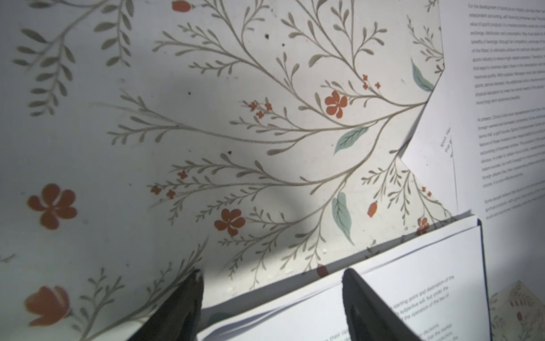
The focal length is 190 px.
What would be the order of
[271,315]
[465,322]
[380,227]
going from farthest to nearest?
1. [465,322]
2. [380,227]
3. [271,315]

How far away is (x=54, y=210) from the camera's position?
0.081 metres

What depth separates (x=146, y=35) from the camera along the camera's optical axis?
89 mm

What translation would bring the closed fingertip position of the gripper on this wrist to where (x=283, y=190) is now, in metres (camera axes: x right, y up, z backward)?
(0.007, 0.040, -0.016)

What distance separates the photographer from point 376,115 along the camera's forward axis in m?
0.127

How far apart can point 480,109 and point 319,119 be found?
0.148 meters

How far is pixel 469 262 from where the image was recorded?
0.155 metres

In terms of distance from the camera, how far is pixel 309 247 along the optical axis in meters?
0.115

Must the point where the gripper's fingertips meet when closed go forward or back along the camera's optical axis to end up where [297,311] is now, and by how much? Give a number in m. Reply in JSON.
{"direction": "forward", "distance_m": 0.019}

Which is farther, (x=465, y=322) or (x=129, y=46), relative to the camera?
(x=465, y=322)

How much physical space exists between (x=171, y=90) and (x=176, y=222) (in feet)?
0.198

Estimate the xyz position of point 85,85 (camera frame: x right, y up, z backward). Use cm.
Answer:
(-8.2, 3.5, -8.3)

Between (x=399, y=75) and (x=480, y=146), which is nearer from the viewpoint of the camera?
(x=399, y=75)

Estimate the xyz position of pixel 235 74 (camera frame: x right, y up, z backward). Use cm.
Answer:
(-2.0, 4.7, -10.1)

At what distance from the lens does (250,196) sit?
0.104m

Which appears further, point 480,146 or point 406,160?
point 480,146

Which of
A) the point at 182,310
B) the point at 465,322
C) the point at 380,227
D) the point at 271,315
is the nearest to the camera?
the point at 182,310

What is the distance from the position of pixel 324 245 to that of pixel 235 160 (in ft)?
0.238

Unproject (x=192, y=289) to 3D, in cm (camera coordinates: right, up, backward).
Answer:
(-3.4, -4.7, -8.0)

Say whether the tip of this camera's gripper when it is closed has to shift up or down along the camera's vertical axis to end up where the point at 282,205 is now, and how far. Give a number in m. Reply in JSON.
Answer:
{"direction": "up", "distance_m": 0.032}

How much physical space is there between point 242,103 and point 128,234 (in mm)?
81

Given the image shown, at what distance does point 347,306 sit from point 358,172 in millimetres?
71

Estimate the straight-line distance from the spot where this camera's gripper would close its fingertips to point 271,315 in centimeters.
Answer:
3.0

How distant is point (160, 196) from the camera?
0.302 ft

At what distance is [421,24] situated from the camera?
0.137 metres

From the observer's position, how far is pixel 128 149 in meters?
0.088

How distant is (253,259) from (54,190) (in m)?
0.094
